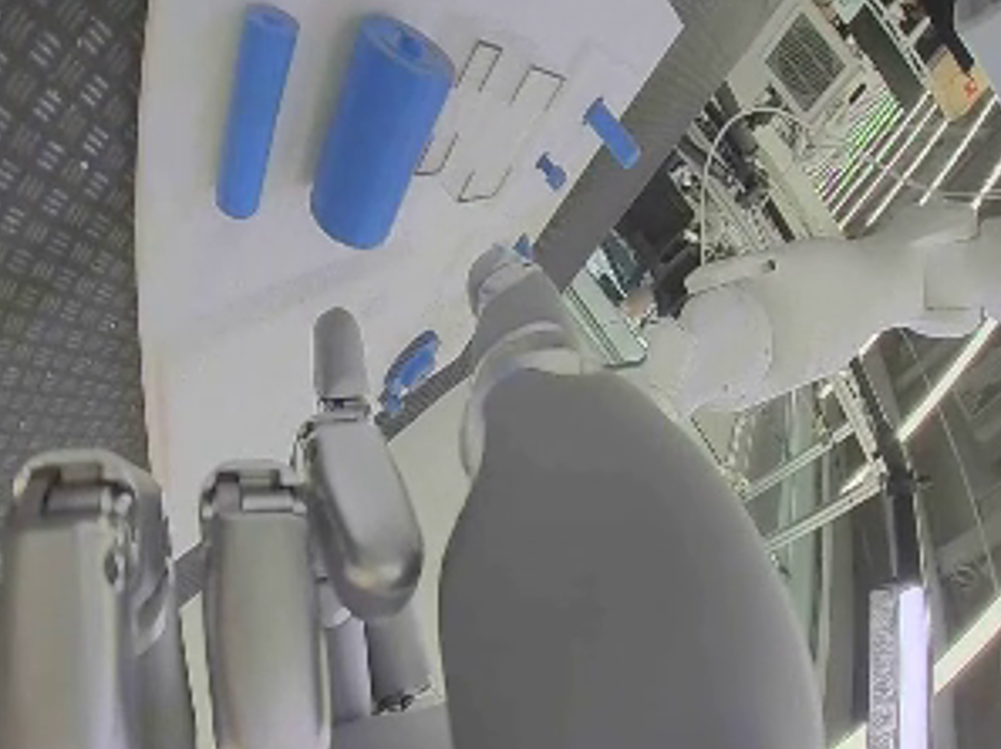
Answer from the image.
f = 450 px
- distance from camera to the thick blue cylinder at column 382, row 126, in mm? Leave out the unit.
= 126
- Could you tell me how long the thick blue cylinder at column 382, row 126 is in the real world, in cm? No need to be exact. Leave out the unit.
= 6
